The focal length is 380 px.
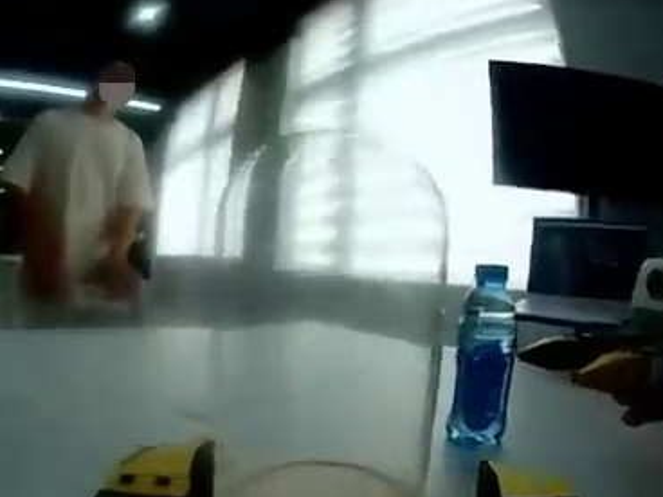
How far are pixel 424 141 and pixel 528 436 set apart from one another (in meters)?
1.466

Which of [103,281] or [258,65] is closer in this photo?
[103,281]

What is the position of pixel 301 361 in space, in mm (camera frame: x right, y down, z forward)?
(-17, 63, 208)

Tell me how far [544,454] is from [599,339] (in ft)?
0.572

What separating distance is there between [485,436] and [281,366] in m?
0.296

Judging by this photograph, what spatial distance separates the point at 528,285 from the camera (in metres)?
1.002

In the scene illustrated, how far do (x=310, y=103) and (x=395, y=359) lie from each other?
2285 mm

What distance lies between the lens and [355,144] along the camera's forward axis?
21.6 cm

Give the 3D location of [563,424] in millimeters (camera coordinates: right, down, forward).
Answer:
(330, 243, 427)

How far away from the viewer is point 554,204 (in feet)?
3.984

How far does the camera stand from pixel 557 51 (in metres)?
1.181

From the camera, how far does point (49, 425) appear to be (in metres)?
0.327

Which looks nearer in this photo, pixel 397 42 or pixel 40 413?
pixel 40 413

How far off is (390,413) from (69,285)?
109.7 centimetres

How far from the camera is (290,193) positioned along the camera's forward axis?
0.696 ft

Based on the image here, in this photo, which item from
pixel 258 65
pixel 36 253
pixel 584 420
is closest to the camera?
pixel 584 420

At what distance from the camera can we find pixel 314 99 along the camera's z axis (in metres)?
2.261

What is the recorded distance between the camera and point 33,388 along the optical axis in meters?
0.427

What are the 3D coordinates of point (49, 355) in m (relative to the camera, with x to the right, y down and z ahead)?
(-0.600, 0.203, 0.618)

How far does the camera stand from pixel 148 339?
914 mm

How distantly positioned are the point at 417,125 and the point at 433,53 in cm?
39.8

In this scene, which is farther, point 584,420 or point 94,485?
point 584,420

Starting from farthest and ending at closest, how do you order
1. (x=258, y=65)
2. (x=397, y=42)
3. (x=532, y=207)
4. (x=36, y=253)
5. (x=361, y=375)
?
(x=258, y=65) → (x=397, y=42) → (x=532, y=207) → (x=36, y=253) → (x=361, y=375)
